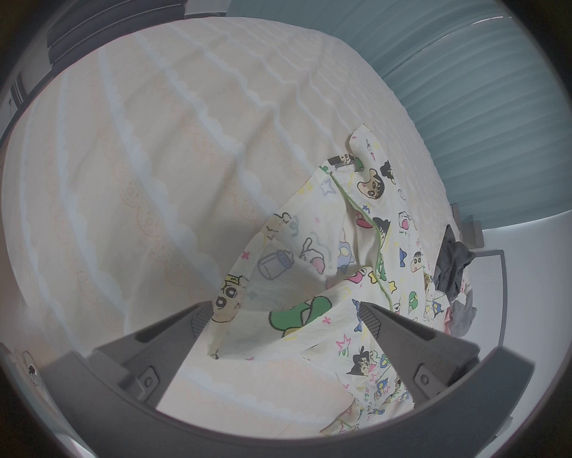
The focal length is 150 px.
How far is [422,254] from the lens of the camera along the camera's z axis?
28.2cm

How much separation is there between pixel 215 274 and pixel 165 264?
0.039m

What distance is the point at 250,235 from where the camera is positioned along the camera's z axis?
132mm

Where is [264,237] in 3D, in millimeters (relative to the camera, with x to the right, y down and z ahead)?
(-19, 8, 136)

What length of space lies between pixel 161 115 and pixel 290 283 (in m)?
0.208

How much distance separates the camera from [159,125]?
0.103 meters

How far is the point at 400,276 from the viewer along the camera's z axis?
8.89 inches

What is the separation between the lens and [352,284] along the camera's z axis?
0.459ft

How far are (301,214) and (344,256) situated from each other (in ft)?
0.252

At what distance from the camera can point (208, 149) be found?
12.3cm

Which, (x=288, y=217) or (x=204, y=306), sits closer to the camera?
(x=204, y=306)

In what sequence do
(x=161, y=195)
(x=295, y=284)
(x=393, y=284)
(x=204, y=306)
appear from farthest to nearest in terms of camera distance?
(x=393, y=284) > (x=295, y=284) > (x=161, y=195) > (x=204, y=306)

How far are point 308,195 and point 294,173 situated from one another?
0.029 m

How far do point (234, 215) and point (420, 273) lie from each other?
0.370m

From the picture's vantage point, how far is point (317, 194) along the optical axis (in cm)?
17.3

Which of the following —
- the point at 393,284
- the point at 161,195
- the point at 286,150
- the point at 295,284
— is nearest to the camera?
the point at 161,195

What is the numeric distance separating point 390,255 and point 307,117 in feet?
0.792

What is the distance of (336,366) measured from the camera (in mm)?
145

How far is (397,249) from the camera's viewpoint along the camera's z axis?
0.689 feet

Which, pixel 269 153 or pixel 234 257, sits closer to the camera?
pixel 234 257

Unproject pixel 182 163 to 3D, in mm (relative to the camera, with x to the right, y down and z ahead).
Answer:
(-88, -57, 111)

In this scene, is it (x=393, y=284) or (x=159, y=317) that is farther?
(x=393, y=284)

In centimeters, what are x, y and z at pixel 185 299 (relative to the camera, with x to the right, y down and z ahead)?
(-7.6, 5.3, 9.9)
